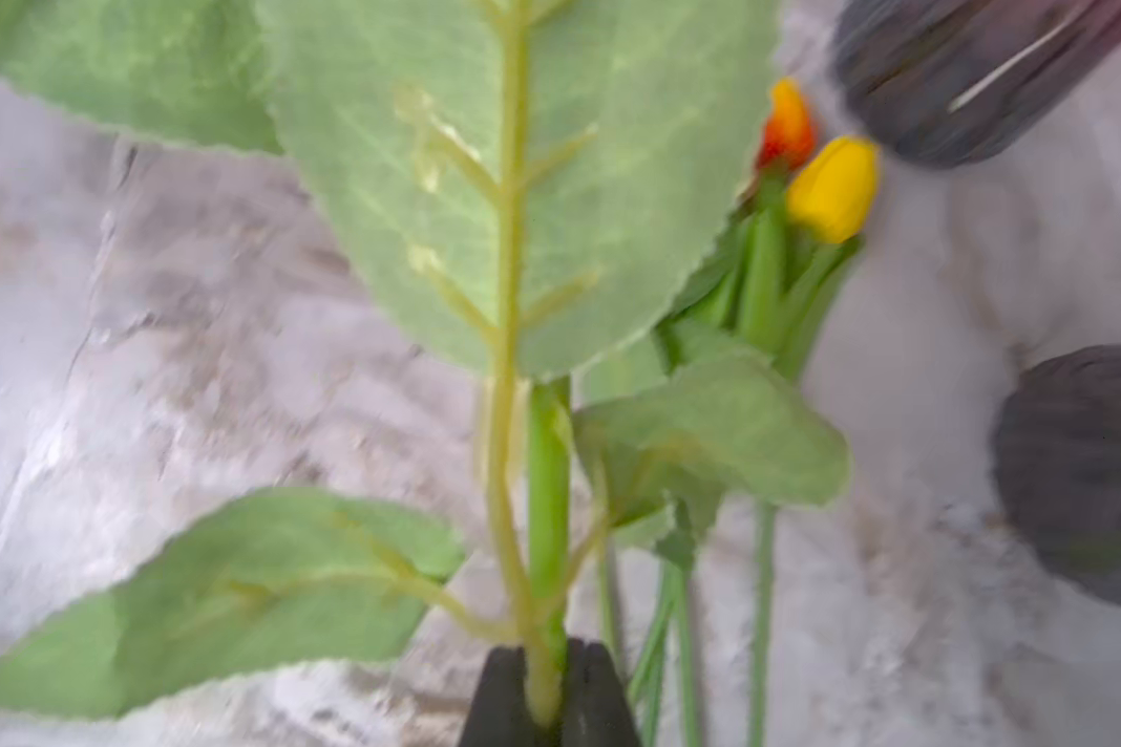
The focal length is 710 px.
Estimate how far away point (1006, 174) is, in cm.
36.4
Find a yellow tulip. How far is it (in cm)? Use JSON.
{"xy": [834, 187], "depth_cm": 30.4}
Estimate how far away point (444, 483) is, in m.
0.300
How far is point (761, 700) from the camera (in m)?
0.292
